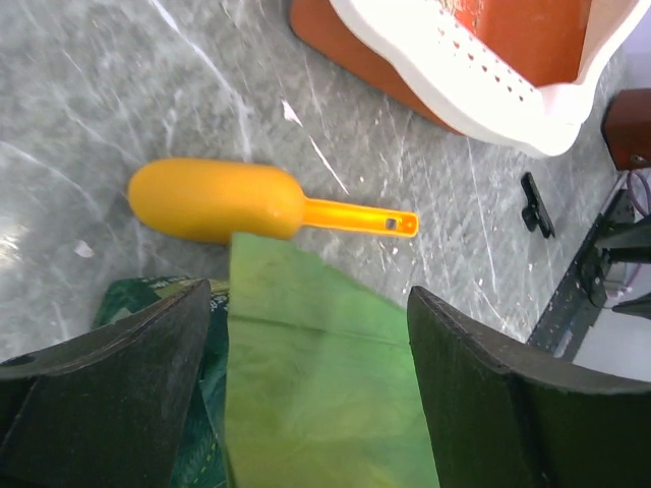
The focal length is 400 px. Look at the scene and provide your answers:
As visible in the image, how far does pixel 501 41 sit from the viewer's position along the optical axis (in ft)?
1.339

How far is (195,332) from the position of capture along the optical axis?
131 mm

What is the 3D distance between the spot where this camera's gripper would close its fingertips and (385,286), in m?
0.239

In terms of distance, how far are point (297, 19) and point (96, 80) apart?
0.481 ft

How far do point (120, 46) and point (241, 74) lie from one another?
0.080m

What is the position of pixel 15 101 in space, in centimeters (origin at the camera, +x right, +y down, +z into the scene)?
(-17.3, -8.1, 22.0)

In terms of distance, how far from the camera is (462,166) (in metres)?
0.434

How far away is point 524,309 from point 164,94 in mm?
482

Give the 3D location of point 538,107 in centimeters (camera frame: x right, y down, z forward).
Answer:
(17.0, -11.1, 31.3)

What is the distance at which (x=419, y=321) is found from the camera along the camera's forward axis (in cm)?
13.0

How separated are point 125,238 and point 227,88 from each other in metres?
0.127

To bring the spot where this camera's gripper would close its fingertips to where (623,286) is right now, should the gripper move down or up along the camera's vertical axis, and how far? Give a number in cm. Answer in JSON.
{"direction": "down", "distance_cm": 4.9}

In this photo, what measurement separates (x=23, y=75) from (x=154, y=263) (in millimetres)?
129

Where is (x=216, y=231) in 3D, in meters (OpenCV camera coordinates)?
(-0.072, -0.010, 0.266)

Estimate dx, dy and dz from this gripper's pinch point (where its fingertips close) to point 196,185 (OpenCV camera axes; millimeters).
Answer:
(-76, -57, 106)

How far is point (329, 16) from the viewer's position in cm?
26.8

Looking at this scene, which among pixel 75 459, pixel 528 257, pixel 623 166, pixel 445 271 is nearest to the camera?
pixel 75 459

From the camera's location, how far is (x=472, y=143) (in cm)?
44.2

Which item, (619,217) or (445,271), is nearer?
(445,271)

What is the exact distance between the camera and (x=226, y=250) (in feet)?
0.959

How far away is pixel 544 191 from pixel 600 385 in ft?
1.779

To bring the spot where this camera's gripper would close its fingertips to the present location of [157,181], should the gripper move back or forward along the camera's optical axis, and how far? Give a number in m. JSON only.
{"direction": "forward", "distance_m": 0.101}

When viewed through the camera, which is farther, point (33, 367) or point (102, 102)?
point (102, 102)

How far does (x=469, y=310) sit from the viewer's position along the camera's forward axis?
17.82 inches

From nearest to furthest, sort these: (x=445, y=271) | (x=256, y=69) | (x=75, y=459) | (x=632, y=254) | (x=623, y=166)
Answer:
(x=75, y=459) → (x=256, y=69) → (x=445, y=271) → (x=632, y=254) → (x=623, y=166)

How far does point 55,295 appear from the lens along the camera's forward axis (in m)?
0.235

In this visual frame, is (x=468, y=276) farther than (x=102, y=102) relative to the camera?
Yes
